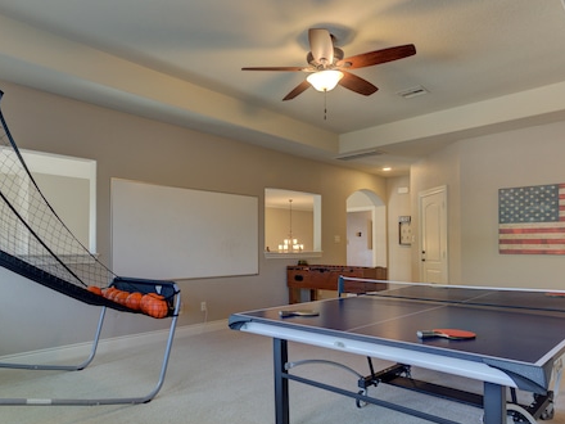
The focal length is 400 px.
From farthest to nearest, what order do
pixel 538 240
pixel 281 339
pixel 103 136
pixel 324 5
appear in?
pixel 538 240, pixel 103 136, pixel 324 5, pixel 281 339

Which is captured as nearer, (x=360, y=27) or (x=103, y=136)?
(x=360, y=27)

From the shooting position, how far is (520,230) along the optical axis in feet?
17.4

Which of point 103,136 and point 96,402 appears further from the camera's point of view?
point 103,136

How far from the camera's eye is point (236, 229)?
537 centimetres

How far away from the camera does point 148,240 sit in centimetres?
440

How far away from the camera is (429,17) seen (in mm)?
3191

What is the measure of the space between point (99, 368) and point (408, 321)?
8.97 ft

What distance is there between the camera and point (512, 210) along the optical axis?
5.36m

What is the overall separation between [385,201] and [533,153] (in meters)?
3.56

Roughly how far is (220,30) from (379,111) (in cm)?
271

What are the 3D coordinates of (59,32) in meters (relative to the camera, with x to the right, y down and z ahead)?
(-1.79, -1.44, 3.12)

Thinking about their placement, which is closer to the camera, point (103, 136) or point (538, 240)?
point (103, 136)

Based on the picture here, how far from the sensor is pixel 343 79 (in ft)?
11.2

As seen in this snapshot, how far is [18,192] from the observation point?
4140 mm

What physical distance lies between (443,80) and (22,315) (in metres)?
4.67

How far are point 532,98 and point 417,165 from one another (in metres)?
2.41

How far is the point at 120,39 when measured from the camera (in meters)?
3.25

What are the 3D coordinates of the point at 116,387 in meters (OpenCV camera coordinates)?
(-1.26, 1.33, 2.91)

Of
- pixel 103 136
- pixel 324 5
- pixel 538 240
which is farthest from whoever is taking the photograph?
pixel 538 240

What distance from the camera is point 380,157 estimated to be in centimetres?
679

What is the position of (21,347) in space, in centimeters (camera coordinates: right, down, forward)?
(-233, 121, 335)

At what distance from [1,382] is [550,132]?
6.20 m
